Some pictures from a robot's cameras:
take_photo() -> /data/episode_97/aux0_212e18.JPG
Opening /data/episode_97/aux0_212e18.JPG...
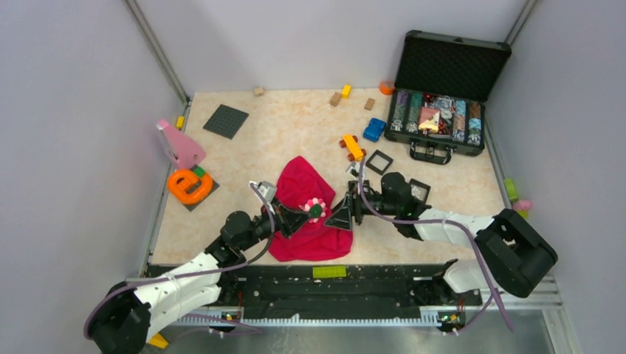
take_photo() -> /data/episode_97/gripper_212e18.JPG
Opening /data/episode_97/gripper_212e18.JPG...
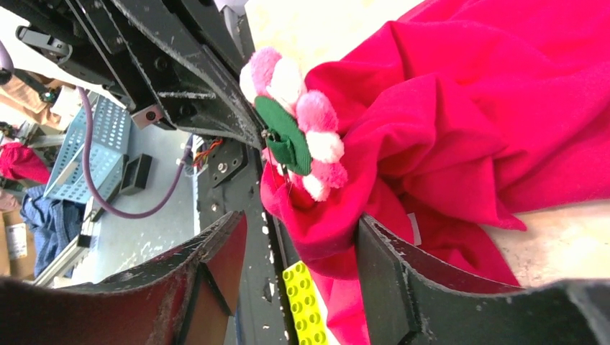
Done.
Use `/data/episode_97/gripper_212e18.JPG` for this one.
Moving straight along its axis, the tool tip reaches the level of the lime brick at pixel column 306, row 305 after one centimetre.
